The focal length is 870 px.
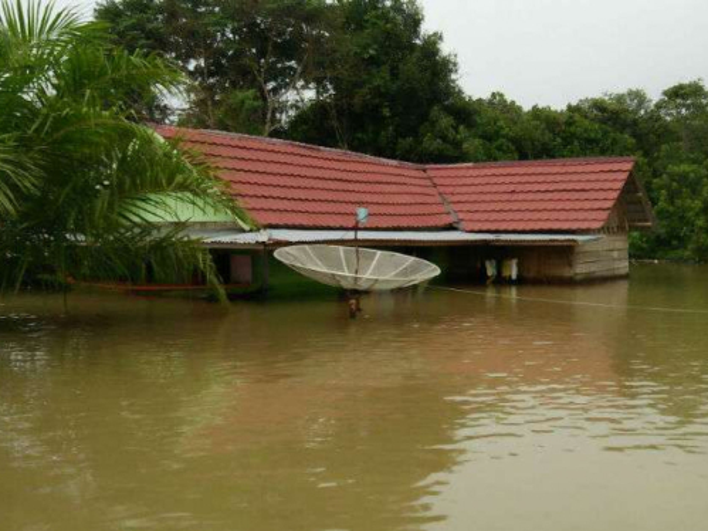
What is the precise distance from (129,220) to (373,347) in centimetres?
335

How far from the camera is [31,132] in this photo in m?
9.01

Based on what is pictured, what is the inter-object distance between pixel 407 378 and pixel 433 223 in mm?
11677

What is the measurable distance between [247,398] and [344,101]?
21.2 meters

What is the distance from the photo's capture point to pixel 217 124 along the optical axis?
26445 mm

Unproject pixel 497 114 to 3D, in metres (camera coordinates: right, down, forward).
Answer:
(4.76, -5.03, 28.79)

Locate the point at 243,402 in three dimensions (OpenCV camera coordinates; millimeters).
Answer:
(-808, 1002, 6436)

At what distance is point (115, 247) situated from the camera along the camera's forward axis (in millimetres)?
10344

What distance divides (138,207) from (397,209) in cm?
864

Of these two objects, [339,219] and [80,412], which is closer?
[80,412]

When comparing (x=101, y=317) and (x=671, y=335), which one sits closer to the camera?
(x=671, y=335)

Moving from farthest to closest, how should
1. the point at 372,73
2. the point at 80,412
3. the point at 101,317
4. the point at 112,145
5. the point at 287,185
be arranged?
the point at 372,73 → the point at 287,185 → the point at 101,317 → the point at 112,145 → the point at 80,412

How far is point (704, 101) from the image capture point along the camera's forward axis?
114 ft

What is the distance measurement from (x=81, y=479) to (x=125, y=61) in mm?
6214

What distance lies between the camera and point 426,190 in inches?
792

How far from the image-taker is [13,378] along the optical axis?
7549mm

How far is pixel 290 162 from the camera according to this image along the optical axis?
678 inches

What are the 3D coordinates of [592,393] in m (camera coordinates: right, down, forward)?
(1.80, 0.97, 6.52)

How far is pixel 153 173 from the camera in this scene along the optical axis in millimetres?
9987

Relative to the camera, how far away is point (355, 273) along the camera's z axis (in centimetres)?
1217

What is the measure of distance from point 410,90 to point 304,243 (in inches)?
487

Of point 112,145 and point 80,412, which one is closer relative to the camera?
point 80,412

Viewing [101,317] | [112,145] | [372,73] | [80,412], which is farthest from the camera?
[372,73]
